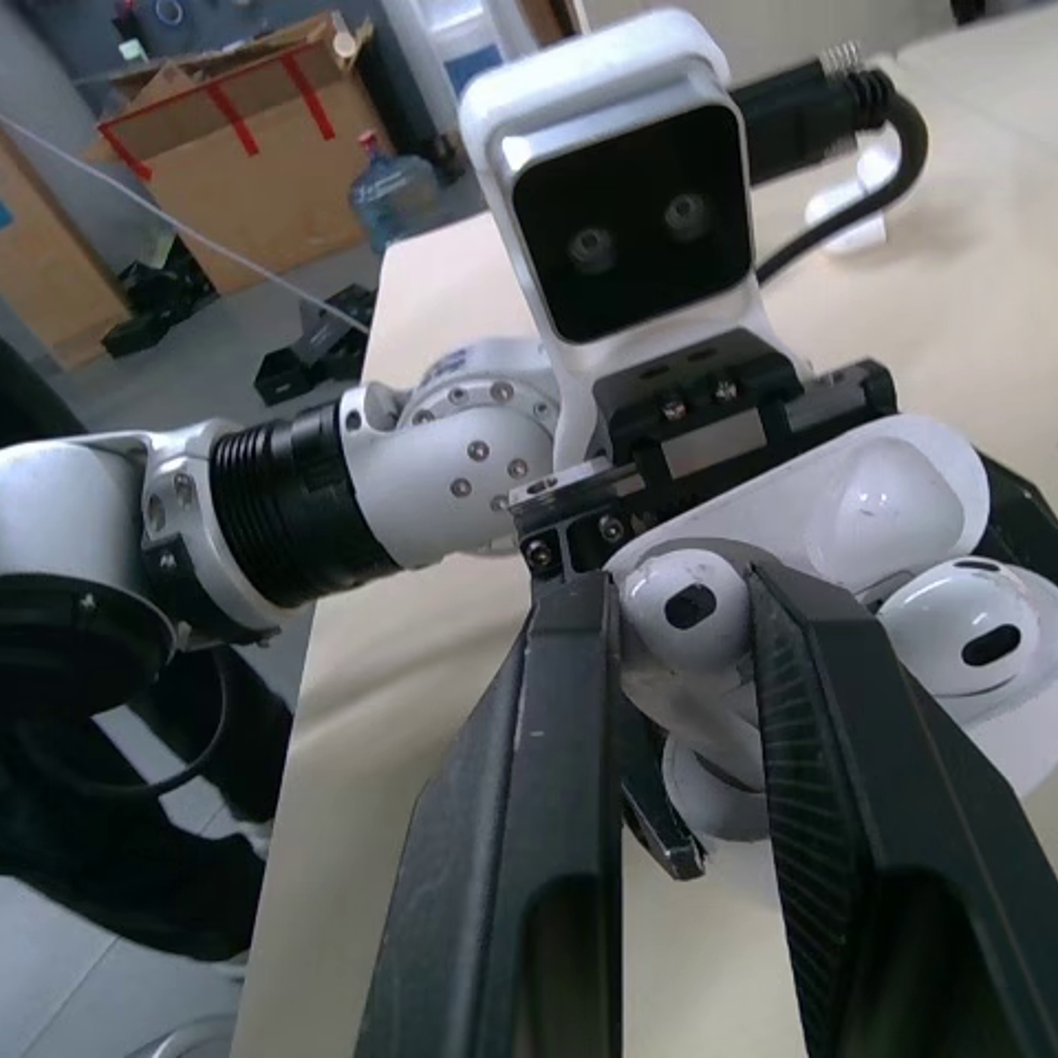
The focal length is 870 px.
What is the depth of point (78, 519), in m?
0.230
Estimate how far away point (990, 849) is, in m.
0.060
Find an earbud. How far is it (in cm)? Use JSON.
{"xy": [964, 622], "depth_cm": 10.2}
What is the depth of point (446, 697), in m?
0.306
